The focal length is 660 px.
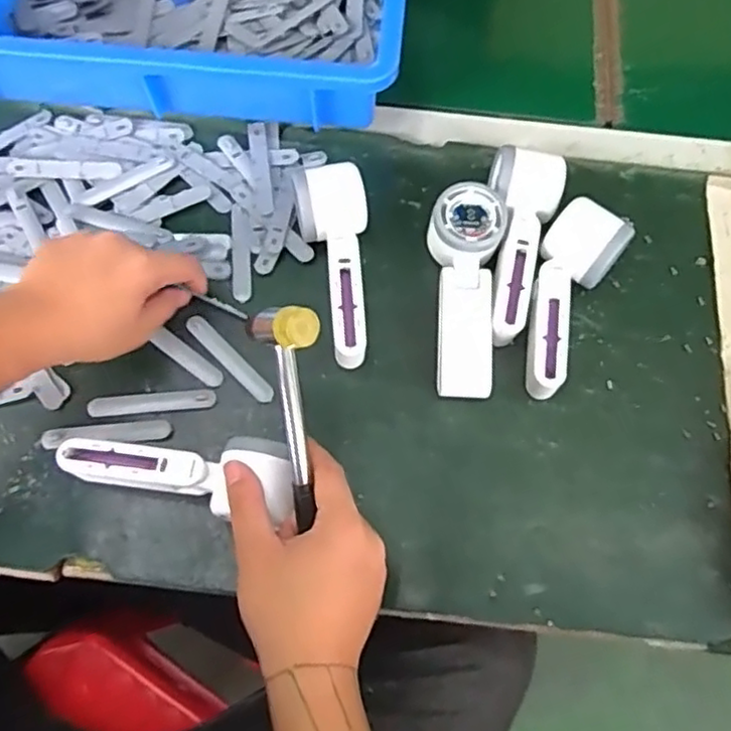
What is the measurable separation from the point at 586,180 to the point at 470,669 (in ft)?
1.425

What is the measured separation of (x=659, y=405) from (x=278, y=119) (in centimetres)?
41.0

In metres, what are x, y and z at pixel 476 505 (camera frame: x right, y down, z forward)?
(0.083, 0.104, 0.492)

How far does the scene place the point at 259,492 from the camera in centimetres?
42.4

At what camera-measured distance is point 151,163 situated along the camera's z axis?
0.592 m

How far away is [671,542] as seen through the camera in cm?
48.7

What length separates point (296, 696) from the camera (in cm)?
36.2

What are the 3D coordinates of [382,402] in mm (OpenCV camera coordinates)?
(13, 29, 529)

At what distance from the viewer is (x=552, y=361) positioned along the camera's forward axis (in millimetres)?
498

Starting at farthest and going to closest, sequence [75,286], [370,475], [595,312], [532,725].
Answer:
[532,725], [595,312], [370,475], [75,286]

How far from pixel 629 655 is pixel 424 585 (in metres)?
1.022

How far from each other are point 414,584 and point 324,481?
108 millimetres

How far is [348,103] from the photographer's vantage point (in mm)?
551

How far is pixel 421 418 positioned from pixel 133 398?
0.227 meters

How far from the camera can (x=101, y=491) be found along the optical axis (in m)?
0.494

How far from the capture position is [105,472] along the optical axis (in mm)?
460

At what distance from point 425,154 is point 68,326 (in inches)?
13.55

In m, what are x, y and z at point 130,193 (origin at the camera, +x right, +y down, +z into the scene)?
(-0.207, -0.151, 0.584)

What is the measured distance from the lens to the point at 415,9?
829 mm

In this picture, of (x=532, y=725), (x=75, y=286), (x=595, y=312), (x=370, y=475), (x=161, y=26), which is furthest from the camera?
(x=532, y=725)

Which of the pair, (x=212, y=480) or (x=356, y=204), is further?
(x=356, y=204)

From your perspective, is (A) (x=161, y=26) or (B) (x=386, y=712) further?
(A) (x=161, y=26)

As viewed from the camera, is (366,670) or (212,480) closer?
(212,480)
